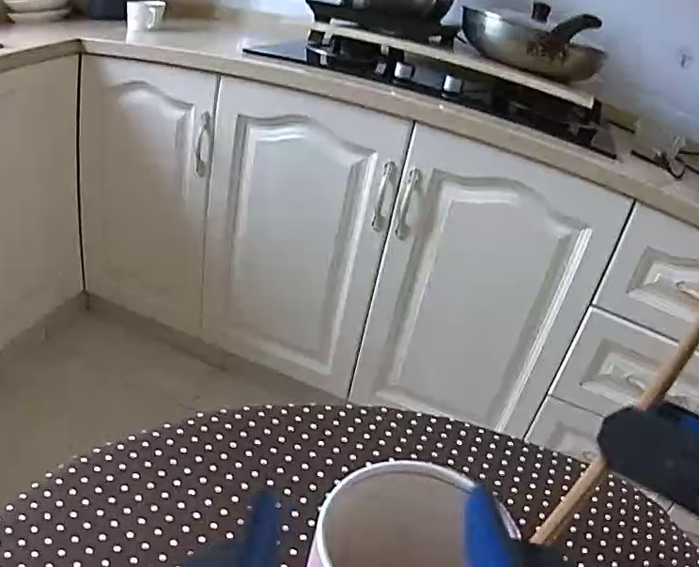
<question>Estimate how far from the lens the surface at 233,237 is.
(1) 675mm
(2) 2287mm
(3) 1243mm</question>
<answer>3</answer>
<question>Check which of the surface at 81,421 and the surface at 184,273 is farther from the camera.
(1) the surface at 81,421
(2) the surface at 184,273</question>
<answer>2</answer>
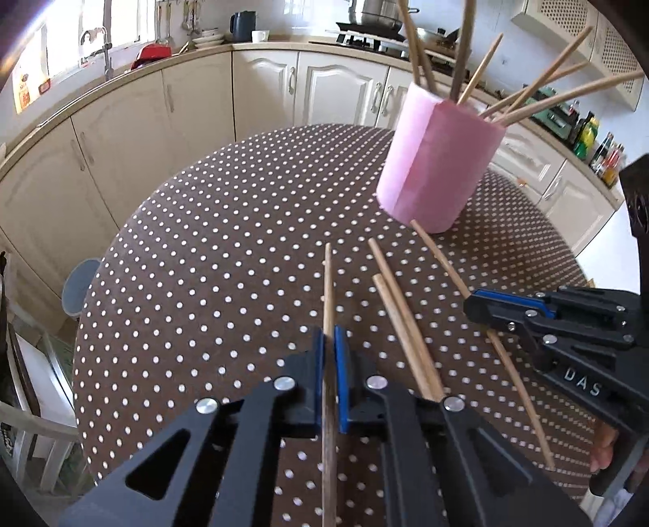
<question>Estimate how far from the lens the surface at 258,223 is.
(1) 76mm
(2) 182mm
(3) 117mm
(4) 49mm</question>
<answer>2</answer>
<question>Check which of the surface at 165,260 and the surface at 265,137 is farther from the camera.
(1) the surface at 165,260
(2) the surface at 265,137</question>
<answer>2</answer>
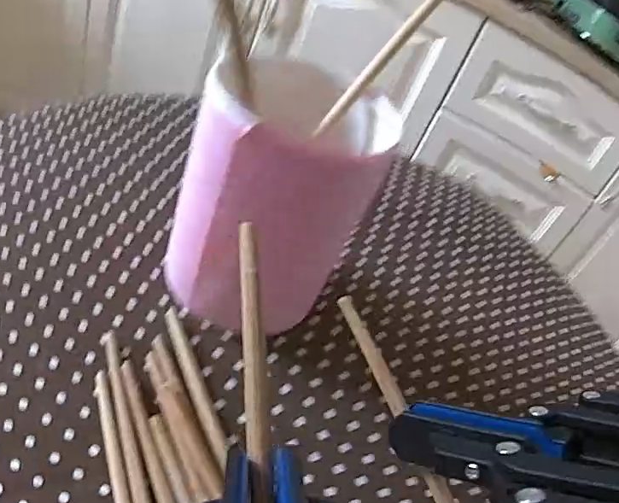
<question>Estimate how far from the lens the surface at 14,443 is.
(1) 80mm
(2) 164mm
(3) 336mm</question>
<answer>2</answer>
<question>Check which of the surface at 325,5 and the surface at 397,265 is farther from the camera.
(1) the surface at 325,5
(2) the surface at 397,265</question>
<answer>1</answer>
